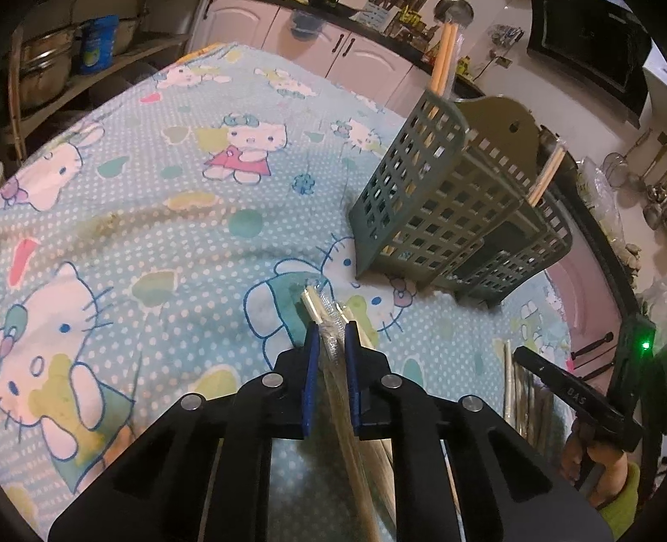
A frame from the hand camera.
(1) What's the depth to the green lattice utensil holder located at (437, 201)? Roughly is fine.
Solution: roughly 14 centimeters
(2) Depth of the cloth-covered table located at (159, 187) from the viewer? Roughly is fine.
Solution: roughly 14 centimeters
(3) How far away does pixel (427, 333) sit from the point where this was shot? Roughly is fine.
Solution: roughly 18 centimeters
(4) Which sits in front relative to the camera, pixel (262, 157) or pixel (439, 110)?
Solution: pixel (439, 110)
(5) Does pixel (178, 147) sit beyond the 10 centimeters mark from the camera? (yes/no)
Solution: yes
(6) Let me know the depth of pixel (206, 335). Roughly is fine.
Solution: roughly 11 centimeters
